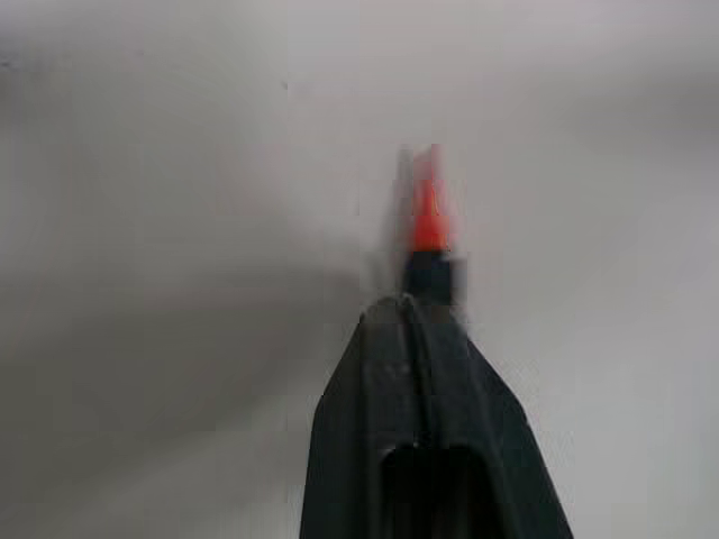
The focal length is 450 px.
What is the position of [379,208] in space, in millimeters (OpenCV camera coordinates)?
(5, -18, 125)

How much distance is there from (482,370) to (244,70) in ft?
0.347

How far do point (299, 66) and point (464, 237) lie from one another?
69 mm

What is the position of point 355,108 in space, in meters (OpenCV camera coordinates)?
(-0.002, -0.048, 0.130)

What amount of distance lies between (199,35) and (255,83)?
0.070ft

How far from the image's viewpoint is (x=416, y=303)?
83 millimetres

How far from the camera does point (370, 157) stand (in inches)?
5.03

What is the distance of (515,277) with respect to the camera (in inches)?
5.04

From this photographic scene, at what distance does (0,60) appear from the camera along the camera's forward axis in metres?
0.116

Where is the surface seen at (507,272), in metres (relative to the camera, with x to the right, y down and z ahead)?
(0.041, 0.000, 0.128)

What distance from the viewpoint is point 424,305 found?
0.268ft

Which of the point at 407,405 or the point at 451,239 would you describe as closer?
the point at 407,405

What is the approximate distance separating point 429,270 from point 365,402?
0.061 metres

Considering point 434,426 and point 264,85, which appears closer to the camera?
point 434,426

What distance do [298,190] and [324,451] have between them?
0.256ft

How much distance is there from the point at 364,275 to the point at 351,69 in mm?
63

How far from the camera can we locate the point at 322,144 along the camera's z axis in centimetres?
12.6

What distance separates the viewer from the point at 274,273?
0.116 meters

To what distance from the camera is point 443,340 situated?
0.232 feet

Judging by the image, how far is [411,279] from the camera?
119 mm
